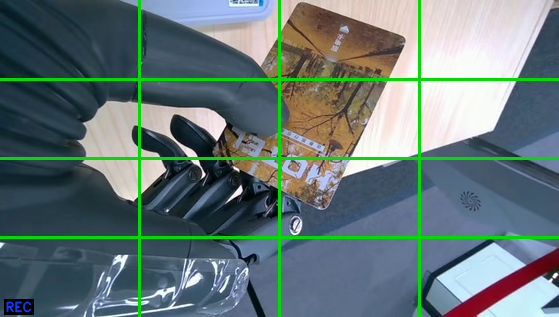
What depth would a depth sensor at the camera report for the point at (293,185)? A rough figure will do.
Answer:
0.12 m
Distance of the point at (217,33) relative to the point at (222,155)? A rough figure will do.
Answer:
0.13 m
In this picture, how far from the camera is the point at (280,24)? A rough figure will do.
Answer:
0.23 m
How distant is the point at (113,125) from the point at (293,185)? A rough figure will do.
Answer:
0.17 m
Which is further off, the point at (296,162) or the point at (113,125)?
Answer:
the point at (113,125)
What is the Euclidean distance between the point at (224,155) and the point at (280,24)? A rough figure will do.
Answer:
0.15 m
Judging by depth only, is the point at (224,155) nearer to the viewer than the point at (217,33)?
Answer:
yes
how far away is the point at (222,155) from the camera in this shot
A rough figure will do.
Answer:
0.13 m
